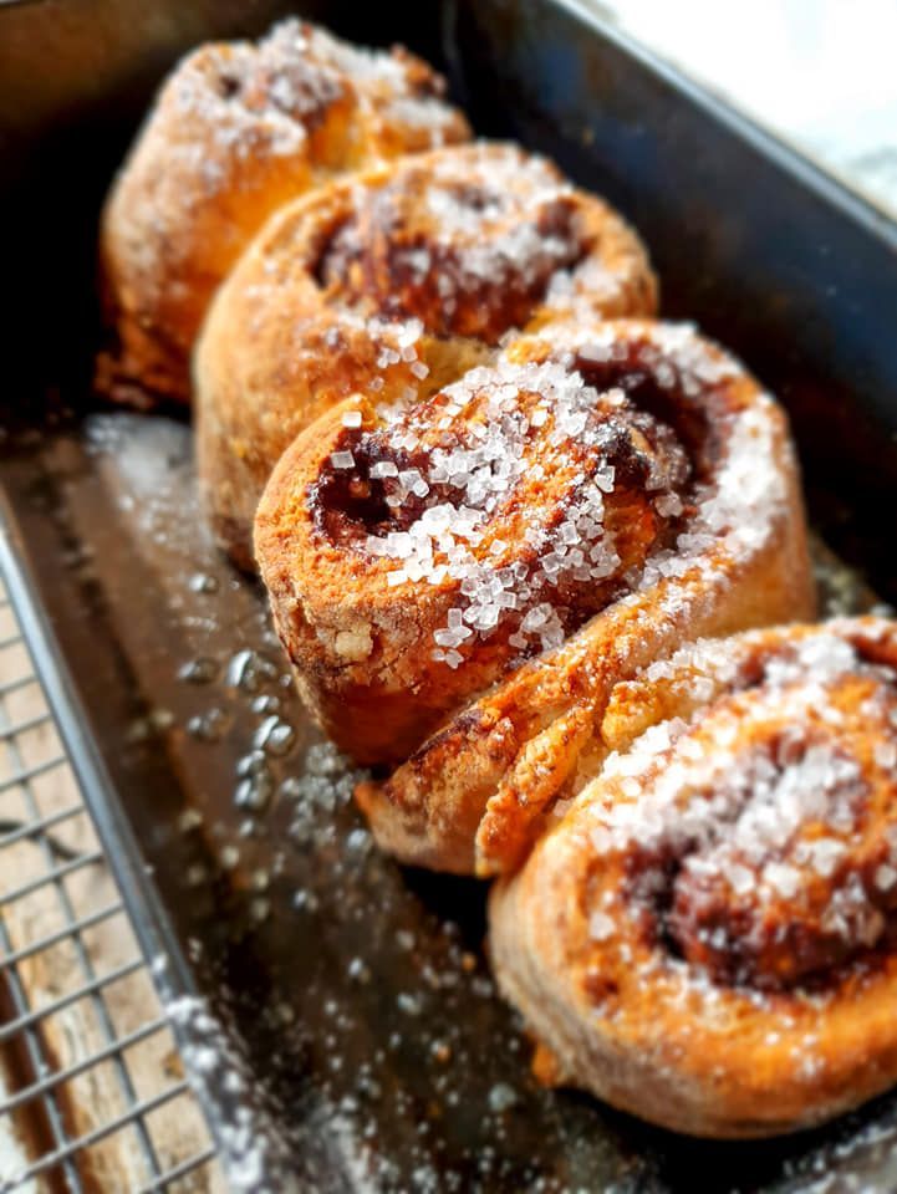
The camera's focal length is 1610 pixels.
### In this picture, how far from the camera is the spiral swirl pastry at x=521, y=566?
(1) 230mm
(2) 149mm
(1)

